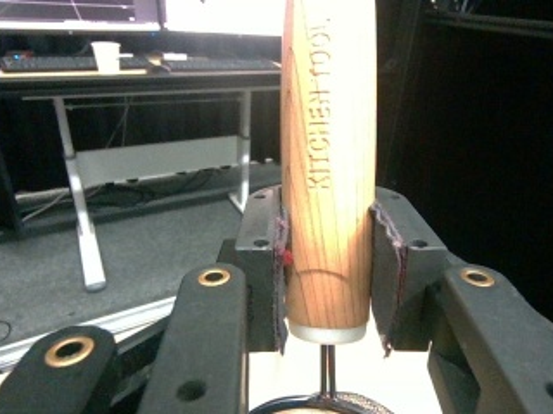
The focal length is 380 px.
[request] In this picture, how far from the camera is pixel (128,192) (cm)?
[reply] 194 cm, roughly.
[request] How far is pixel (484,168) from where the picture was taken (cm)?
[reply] Close to 124 cm.
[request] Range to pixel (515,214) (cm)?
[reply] About 118 cm.
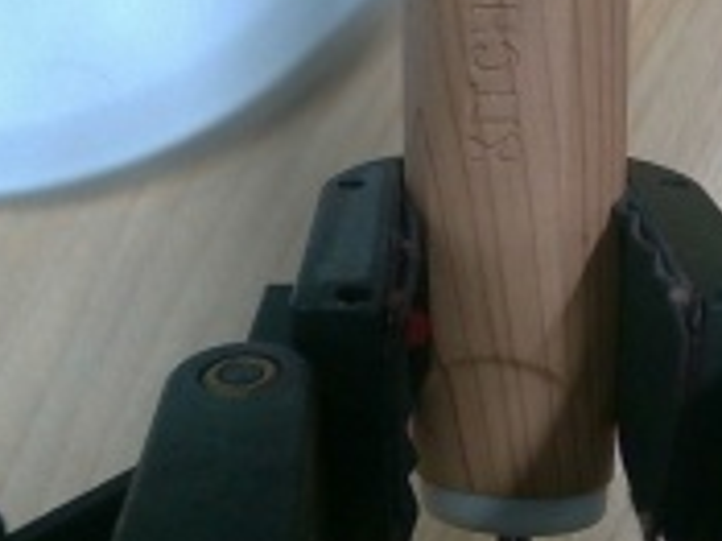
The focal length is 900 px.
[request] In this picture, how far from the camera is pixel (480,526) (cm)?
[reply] 10 cm, roughly.
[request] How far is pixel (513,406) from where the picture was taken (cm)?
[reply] Close to 9 cm.
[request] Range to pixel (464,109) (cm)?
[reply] About 9 cm.
